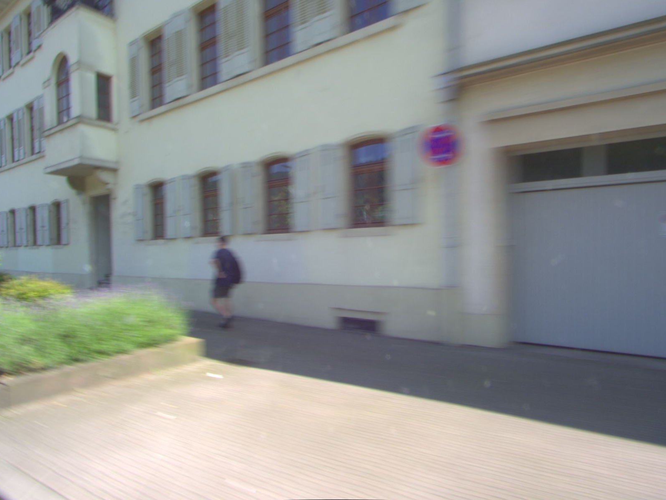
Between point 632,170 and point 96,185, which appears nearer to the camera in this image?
point 632,170

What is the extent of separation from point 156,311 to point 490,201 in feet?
15.6

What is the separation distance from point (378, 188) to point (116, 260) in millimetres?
8398

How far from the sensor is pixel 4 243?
1782 centimetres

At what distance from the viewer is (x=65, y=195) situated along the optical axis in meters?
14.2

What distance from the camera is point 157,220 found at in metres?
11.2

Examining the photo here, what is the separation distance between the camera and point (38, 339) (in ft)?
13.8

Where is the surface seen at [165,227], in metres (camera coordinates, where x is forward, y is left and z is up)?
(10.97, 4.48, 0.57)

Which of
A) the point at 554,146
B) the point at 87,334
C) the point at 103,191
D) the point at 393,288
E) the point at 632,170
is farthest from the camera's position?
the point at 103,191

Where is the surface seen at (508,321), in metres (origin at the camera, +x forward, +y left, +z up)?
(5.83, -2.52, -0.99)

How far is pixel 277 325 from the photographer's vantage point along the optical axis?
25.8 ft

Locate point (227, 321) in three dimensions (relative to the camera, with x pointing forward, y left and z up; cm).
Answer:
(778, 202, -130)

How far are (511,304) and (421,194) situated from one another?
6.74 ft

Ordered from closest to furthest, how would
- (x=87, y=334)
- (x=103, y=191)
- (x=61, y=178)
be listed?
(x=87, y=334) → (x=103, y=191) → (x=61, y=178)

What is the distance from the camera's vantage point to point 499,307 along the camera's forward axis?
18.6ft

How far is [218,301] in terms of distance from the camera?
299 inches

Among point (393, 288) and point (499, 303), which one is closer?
point (499, 303)

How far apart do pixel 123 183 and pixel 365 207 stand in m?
7.97

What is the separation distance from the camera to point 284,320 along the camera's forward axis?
800 cm

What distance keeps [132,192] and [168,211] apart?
2.00 metres

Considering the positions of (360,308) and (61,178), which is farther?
(61,178)

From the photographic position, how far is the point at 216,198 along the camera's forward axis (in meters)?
9.60

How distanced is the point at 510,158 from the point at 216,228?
6548mm
